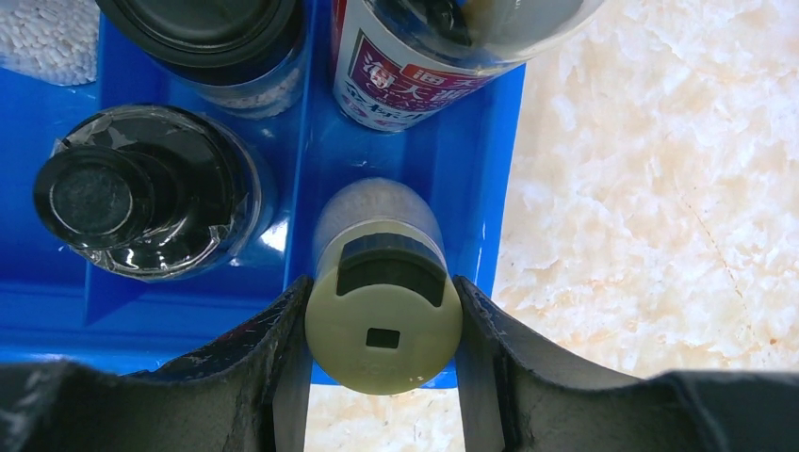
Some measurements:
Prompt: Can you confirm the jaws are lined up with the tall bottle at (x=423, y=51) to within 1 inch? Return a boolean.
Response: False

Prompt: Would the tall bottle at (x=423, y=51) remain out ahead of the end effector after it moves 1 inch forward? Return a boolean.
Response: False

